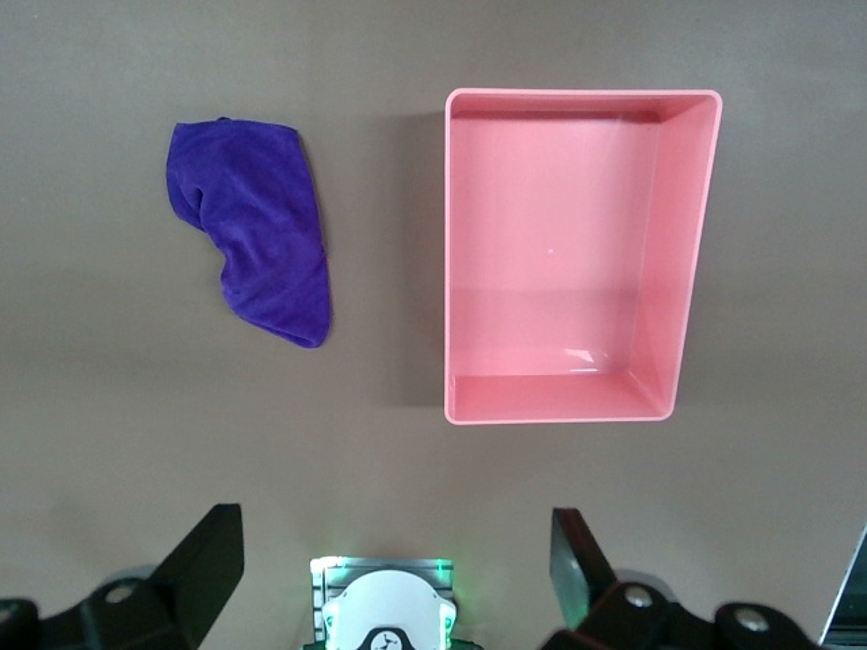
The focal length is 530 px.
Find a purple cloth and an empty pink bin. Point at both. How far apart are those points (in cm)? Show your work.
Purple cloth: at (251, 224), depth ≈ 54.1 cm
Empty pink bin: at (583, 99), depth ≈ 47.3 cm
Difference across the image ≈ 34.0 cm
Depth difference = 54.1 - 47.3 = 6.8 cm
Distance = √(difference across the image² + depth difference²) = √(34.0² + 6.8²) = 34.7 cm
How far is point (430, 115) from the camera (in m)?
0.537
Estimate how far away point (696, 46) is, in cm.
52.2
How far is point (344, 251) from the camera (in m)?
0.582
